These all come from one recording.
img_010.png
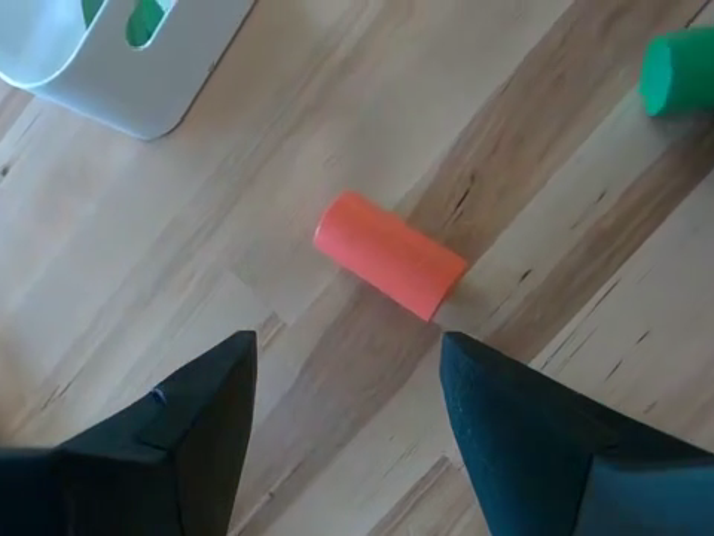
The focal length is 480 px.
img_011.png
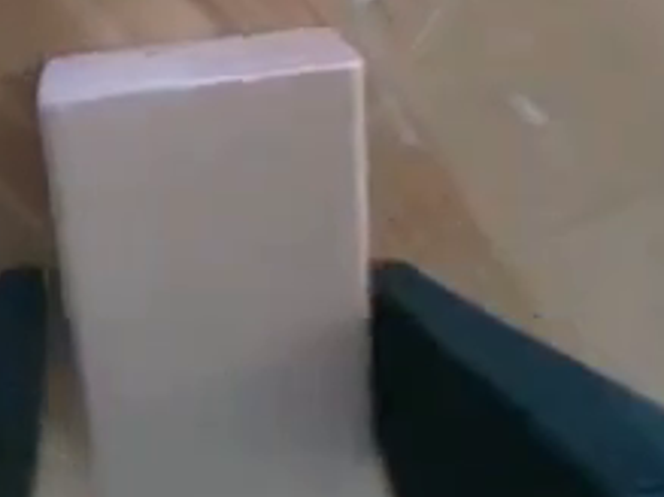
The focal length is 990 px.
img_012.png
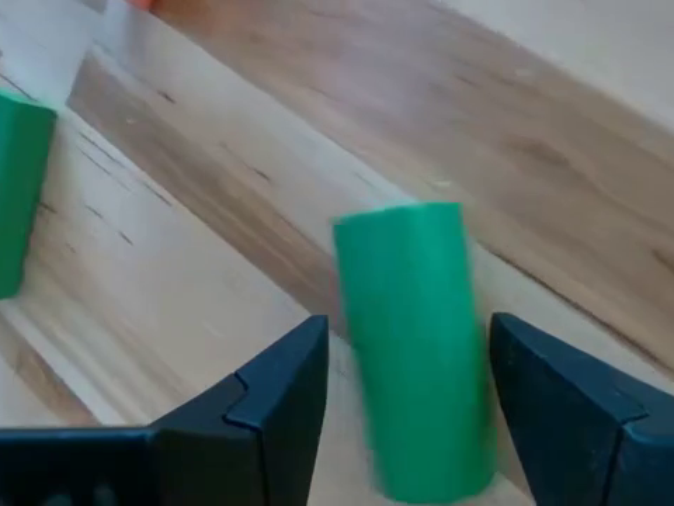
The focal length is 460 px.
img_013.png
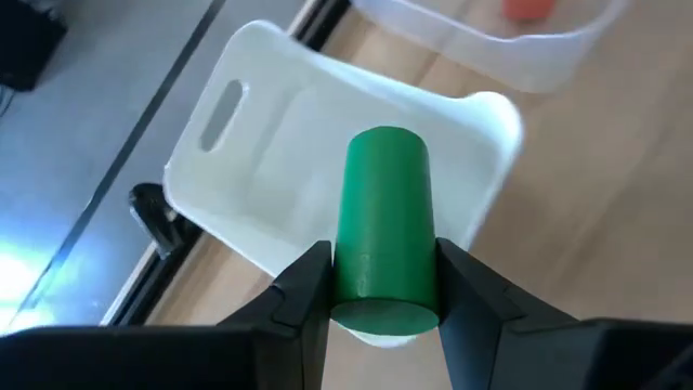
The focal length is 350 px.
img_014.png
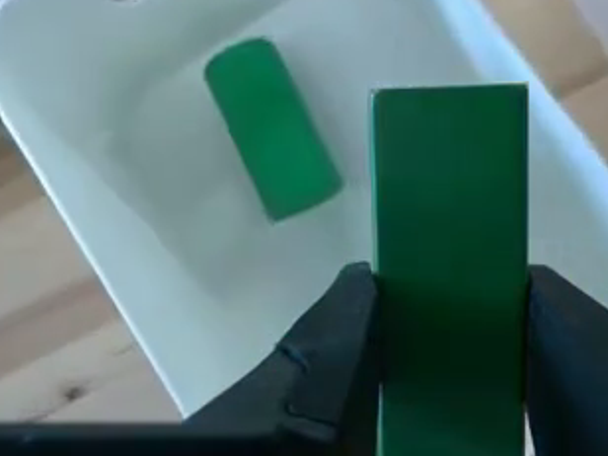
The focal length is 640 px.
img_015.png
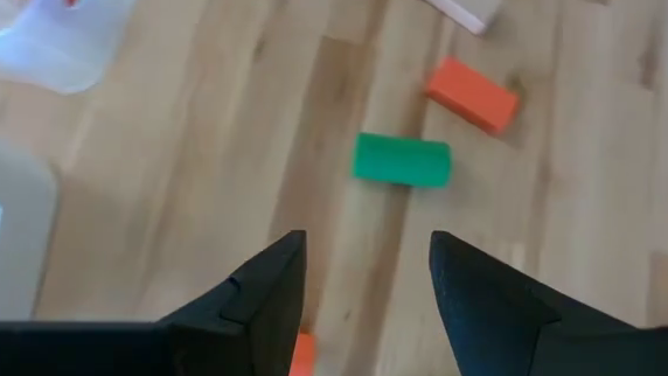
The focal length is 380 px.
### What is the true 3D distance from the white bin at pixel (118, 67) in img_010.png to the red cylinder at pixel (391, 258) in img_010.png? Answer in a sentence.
A string stretched from the white bin at pixel (118, 67) in img_010.png to the red cylinder at pixel (391, 258) in img_010.png would measure 14.4 cm.

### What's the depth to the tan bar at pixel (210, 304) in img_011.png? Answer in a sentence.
The depth of the tan bar at pixel (210, 304) in img_011.png is 9.2 cm.

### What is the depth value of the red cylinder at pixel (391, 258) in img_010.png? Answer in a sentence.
Measured from the camera, the red cylinder at pixel (391, 258) in img_010.png is 20.0 cm away.

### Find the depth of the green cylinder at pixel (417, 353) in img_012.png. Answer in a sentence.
The green cylinder at pixel (417, 353) in img_012.png lies at roughly 9.8 cm from the camera.

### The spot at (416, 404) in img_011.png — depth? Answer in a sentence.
The spot at (416, 404) in img_011.png appears at a camera distance of 9.3 cm.

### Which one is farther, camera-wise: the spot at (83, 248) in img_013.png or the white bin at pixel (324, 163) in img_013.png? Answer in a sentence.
Comparing the white bin at pixel (324, 163) in img_013.png and the spot at (83, 248) in img_013.png, the more distant object is the spot at (83, 248) in img_013.png.

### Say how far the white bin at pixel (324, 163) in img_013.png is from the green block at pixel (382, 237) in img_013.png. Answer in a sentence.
The white bin at pixel (324, 163) in img_013.png and the green block at pixel (382, 237) in img_013.png are 20.1 cm apart.

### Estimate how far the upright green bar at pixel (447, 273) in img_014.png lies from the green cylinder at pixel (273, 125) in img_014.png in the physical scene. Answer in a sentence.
The upright green bar at pixel (447, 273) in img_014.png lies at a distance from the green cylinder at pixel (273, 125) in img_014.png of about 15.6 cm.

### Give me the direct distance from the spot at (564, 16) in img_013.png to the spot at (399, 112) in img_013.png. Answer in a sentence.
As the crow flies, the spot at (564, 16) in img_013.png to the spot at (399, 112) in img_013.png is 12.9 cm.

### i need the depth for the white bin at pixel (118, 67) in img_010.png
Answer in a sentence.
The white bin at pixel (118, 67) in img_010.png appears at a camera distance of 20.0 cm.

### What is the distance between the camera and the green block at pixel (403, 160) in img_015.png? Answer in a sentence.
The green block at pixel (403, 160) in img_015.png lies at roughly 24.1 cm from the camera.

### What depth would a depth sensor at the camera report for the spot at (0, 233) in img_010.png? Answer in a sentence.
The spot at (0, 233) in img_010.png lies at roughly 27.6 cm from the camera.

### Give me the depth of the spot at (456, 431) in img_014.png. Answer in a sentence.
As far as I can tell, the spot at (456, 431) in img_014.png is 9.5 cm from the camera.

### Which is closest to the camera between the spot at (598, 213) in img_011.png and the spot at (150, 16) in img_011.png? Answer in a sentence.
Of the two, the spot at (598, 213) in img_011.png and the spot at (150, 16) in img_011.png, the one nearest the camera is the spot at (150, 16) in img_011.png.

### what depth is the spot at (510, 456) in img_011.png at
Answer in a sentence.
From the lens, the spot at (510, 456) in img_011.png is about 7.8 cm away.

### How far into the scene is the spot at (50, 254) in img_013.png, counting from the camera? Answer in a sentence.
From the lens, the spot at (50, 254) in img_013.png is about 181.4 cm away.

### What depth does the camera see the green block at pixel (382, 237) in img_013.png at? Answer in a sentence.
The green block at pixel (382, 237) in img_013.png has a depth from the camera of 9.1 cm.

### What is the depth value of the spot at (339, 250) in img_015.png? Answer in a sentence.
The depth of the spot at (339, 250) in img_015.png is 25.3 cm.

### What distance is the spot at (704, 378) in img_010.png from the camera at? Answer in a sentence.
The scene depth at the spot at (704, 378) in img_010.png is 19.6 cm.

